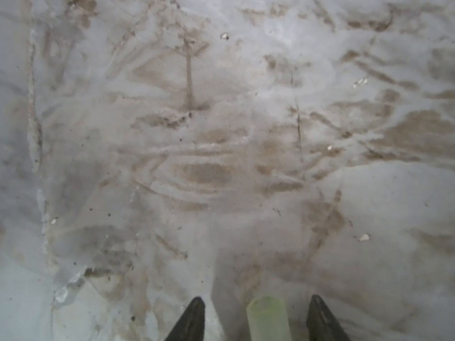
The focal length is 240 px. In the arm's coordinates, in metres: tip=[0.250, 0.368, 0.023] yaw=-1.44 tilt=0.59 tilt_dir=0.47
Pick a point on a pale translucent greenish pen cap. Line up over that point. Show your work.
Pale translucent greenish pen cap: pixel (271, 333)
Going straight down, the gripper lands at: (260, 304)
Gap right in the image ≈ 0.005 m
Gap up in the image ≈ -0.010 m
Image right, in the arm's axes = (cos(yaw), sin(yaw)) = (cos(-1.44), sin(-1.44)) = (0.130, -0.991)
Image up, in the arm's axes = (-sin(yaw), cos(yaw)) = (0.991, 0.130)
Move = gap right × image right + gap up × image up = 0.005 × (0.130, -0.991) + (-0.010) × (0.991, 0.130) = (-0.009, -0.006) m
Goal = tip + move = (0.250, 0.368) + (-0.009, -0.006) = (0.241, 0.362) m
Length of the move = √((-0.009)² + (-0.006)²) = 0.011 m
Already lined up (within 0.02 m)? 0.011 < 0.02, so yes
